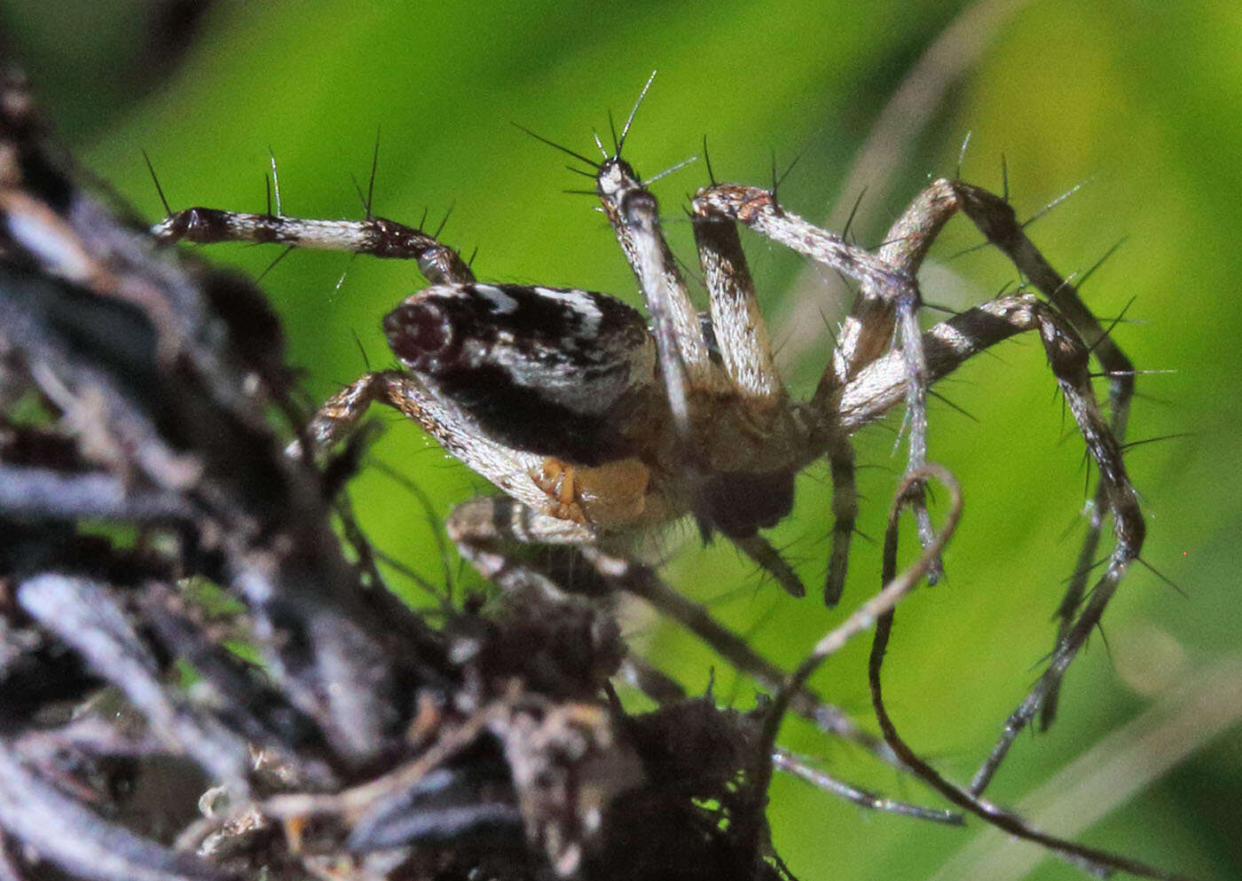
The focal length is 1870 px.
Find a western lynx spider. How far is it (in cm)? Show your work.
Location: (704, 394)
Opposite edges: (153, 230), (1121, 468)
Span in pixels = √((1121 - 153)² + (468 - 230)²) = 997 px
Physical span ≈ 1.5 cm
Depth = focal length · physical span / span in pixels = 1870 · 1.5 / 997 = 2.8 cm
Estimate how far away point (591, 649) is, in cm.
1.8
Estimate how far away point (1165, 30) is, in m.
0.033
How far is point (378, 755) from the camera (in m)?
0.017
